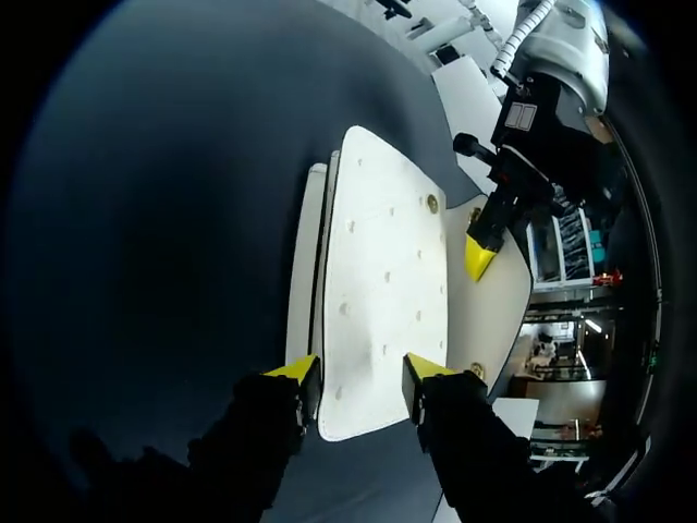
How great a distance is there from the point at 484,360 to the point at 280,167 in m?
0.229

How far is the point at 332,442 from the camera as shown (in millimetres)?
165

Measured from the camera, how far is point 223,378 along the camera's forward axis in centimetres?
11.8

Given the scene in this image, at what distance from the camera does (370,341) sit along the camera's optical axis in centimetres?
12.8

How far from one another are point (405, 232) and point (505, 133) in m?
0.122

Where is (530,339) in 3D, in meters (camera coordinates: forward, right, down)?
(3.025, 2.901, 1.169)

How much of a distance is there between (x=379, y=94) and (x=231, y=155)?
250mm

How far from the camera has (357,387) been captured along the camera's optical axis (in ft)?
0.392

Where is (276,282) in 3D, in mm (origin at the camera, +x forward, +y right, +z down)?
(152, -58, 8)

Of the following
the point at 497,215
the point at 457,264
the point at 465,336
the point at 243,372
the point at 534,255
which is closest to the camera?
the point at 243,372

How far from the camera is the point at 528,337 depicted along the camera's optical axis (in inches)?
119.71

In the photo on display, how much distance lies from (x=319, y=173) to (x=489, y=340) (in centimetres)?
19.9

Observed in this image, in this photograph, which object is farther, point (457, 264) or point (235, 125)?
point (457, 264)

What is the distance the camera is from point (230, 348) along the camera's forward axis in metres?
0.125

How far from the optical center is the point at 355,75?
0.772ft

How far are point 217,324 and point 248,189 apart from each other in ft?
0.307

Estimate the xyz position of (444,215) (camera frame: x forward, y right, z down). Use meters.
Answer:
(0.204, 0.080, -0.053)

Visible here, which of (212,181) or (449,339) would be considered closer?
(212,181)

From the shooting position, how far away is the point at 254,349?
0.136 m

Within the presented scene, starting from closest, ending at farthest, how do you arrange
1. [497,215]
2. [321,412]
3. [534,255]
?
[321,412]
[497,215]
[534,255]

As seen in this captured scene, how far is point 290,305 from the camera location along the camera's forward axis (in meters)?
0.154

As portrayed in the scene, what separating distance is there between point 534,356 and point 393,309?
4370mm

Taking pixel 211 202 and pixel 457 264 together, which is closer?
pixel 211 202
